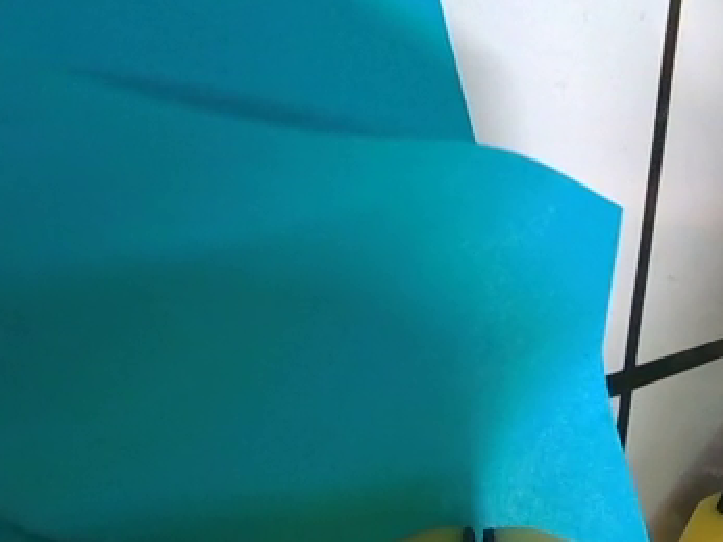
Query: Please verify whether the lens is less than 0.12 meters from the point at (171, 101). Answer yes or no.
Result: Yes.
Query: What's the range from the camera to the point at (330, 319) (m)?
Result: 0.076 meters.
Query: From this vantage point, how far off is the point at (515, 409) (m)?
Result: 0.096 meters.
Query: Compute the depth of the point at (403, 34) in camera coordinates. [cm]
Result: 7.9 centimeters.
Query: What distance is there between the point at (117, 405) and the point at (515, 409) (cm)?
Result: 4.8 centimeters.
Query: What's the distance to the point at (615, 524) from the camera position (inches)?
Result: 4.5 inches.
